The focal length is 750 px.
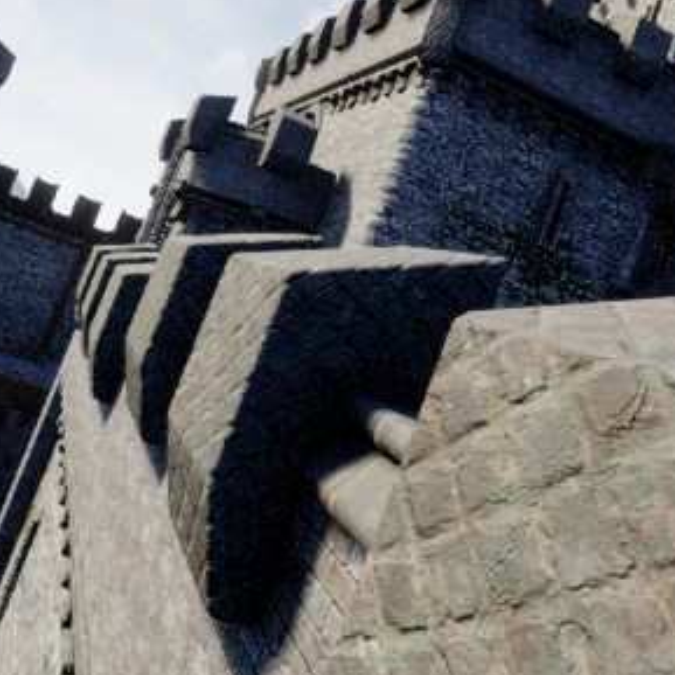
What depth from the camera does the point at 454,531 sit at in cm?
207

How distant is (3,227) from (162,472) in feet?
91.7

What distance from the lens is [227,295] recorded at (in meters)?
4.80

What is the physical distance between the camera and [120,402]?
32.7 feet

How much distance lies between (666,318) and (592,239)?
2291 centimetres

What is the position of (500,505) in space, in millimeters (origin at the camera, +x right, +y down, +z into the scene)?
(378, 378, 1941)

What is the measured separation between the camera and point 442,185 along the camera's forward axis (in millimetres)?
21682

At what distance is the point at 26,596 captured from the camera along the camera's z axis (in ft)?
47.1

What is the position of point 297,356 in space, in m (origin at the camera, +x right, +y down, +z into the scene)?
(-0.22, 0.07, 3.99)

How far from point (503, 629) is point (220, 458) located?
7.63 feet

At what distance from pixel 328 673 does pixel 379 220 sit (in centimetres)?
1947

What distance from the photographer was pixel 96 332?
10.6 m

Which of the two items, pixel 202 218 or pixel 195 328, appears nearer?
pixel 195 328

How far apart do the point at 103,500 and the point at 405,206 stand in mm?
14675

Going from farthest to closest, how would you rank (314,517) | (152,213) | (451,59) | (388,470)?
(152,213) → (451,59) → (314,517) → (388,470)

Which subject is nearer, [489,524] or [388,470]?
[489,524]

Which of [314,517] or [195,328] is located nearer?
[314,517]

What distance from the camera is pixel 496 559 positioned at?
190 cm

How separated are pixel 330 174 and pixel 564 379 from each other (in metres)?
23.8

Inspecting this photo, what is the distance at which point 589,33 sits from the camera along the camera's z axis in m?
22.2

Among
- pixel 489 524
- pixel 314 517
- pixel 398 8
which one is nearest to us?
pixel 489 524

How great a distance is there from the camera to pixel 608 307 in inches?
96.5

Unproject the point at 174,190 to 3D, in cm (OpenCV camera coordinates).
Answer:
(-584, -530, 2554)
